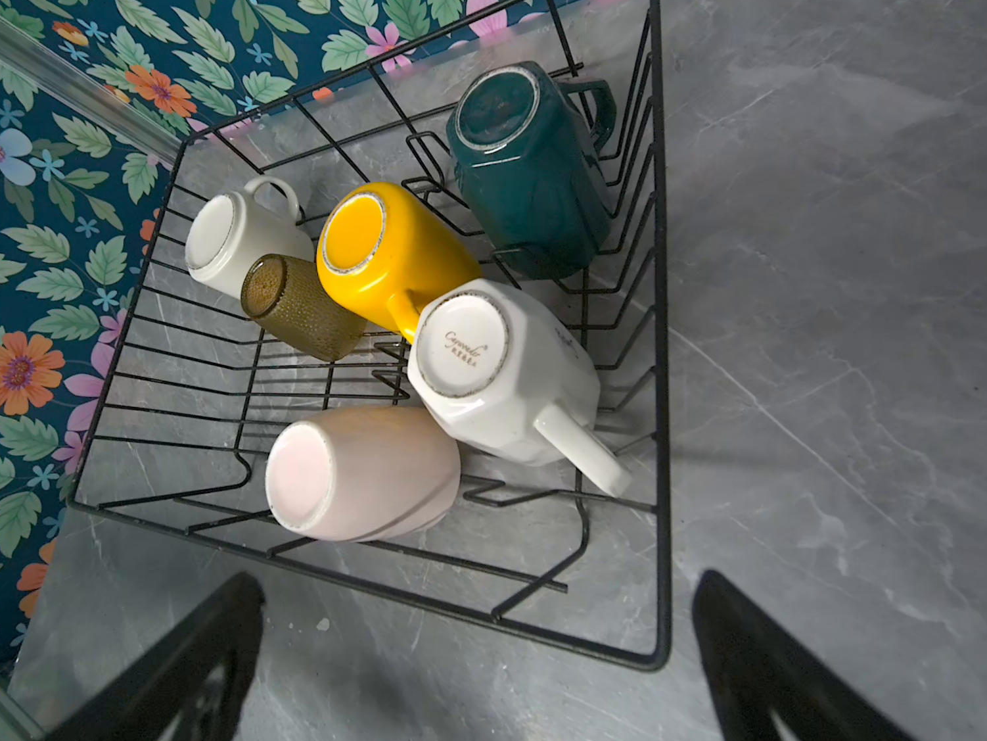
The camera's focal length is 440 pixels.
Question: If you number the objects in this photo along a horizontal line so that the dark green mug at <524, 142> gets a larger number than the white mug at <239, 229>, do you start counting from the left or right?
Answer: left

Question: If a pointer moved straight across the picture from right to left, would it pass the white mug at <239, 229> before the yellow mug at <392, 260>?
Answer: no

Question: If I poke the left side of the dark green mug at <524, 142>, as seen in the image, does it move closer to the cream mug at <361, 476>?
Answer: no

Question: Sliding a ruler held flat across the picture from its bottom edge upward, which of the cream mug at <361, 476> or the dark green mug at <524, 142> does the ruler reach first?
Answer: the cream mug

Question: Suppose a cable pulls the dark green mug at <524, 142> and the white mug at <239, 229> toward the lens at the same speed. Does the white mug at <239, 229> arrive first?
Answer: no

